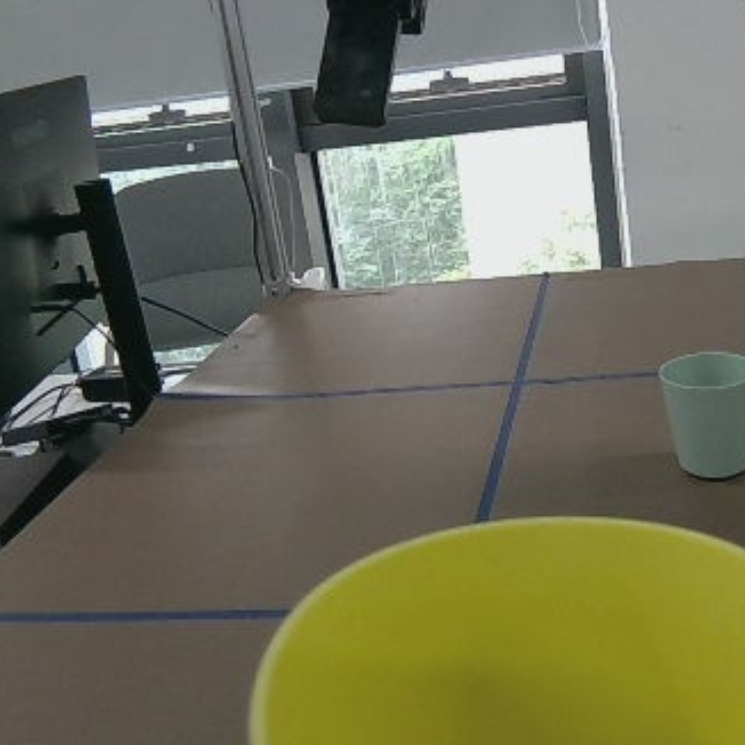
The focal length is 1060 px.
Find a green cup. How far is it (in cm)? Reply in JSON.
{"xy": [711, 389], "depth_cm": 82.1}
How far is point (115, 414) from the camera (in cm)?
130.3
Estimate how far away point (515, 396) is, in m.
1.060
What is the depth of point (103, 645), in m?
0.721
